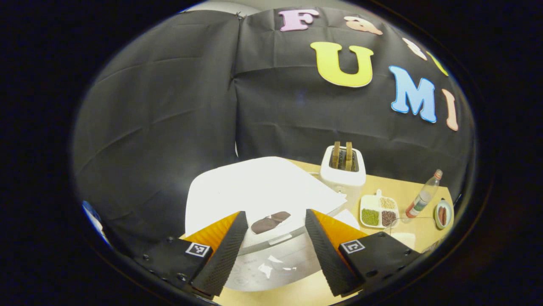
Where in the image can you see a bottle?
[421, 199]

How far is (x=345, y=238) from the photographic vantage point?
0.08 metres

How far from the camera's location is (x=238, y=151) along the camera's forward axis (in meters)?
1.04

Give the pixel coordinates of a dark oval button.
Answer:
[269,221]

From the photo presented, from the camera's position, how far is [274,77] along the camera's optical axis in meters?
0.68

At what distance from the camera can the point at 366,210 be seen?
337mm

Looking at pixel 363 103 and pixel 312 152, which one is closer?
pixel 363 103

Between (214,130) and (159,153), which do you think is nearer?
(159,153)

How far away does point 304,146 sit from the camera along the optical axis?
0.77 m

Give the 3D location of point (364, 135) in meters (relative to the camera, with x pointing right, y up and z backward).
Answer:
(0.481, 0.110, -0.583)

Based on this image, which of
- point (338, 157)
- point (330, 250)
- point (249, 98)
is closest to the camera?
point (330, 250)

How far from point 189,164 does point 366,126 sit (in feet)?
3.37

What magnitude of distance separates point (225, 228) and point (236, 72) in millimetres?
1015

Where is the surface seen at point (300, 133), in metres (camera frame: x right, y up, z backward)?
(0.163, 0.136, -0.750)

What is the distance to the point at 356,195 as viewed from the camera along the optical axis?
0.31 meters

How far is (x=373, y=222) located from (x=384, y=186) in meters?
0.28

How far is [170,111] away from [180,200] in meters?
0.61

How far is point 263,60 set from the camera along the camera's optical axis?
2.167 feet

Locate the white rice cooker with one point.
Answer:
(258, 191)

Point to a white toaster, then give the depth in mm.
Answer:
(341, 172), 328 mm

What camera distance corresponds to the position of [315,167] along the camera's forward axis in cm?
68.3
